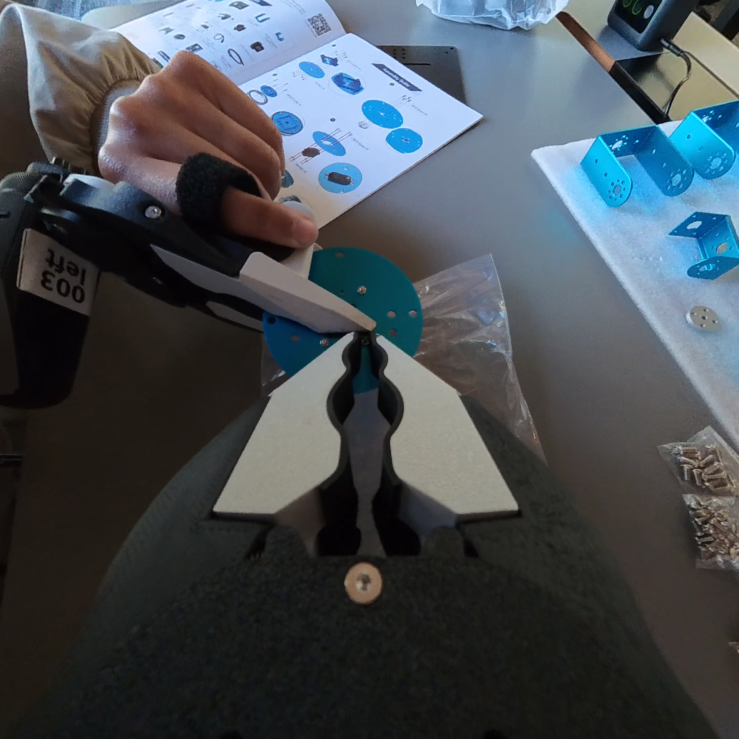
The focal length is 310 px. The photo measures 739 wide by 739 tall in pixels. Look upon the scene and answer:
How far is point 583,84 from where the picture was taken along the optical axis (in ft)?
1.122

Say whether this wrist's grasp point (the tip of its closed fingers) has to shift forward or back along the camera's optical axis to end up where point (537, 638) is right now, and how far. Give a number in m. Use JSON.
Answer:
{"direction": "back", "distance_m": 0.109}

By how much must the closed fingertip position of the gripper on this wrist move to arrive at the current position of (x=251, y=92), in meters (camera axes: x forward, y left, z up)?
(0.174, 0.123, 0.276)

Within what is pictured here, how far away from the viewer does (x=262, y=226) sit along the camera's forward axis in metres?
0.139

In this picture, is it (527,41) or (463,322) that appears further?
(527,41)

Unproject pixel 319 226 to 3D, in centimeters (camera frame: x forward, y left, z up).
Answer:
(26.5, 4.3, 12.2)

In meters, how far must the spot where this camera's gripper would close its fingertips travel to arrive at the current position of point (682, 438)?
0.218

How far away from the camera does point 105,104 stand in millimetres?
192

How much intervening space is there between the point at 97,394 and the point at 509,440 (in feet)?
0.836

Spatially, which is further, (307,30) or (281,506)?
(307,30)

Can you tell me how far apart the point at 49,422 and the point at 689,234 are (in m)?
0.496

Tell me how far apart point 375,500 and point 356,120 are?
0.356 m

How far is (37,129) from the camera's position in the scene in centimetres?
18.6

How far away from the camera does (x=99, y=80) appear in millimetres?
190

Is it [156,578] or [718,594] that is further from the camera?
[718,594]

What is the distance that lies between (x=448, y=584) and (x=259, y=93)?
0.446 metres

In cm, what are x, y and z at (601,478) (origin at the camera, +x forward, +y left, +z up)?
(19.2, -14.3, -6.7)

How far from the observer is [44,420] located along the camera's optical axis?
7.96 inches

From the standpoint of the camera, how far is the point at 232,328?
0.228 m

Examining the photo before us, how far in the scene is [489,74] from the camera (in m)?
0.348

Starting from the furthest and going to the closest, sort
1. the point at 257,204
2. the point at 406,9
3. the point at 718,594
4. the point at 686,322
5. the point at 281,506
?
the point at 406,9
the point at 686,322
the point at 718,594
the point at 257,204
the point at 281,506

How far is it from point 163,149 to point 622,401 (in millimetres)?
299

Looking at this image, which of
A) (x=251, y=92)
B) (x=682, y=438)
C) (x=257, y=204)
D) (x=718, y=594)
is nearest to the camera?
(x=257, y=204)

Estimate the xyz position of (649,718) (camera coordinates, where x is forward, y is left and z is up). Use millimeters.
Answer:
(38, -34, -42)

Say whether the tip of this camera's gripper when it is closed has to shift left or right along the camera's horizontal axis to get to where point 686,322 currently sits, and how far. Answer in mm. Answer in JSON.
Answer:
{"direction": "right", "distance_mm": 234}

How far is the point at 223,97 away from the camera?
0.496 feet

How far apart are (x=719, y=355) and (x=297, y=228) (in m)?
0.295
